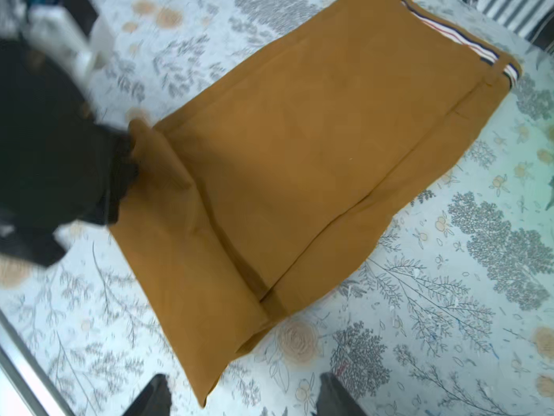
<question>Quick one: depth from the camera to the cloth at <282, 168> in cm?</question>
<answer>29.0 centimetres.</answer>
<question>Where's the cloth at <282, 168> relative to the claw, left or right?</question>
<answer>Right.</answer>
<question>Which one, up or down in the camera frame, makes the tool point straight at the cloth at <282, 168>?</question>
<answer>Up.</answer>
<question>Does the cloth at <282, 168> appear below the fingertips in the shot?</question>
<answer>No.</answer>
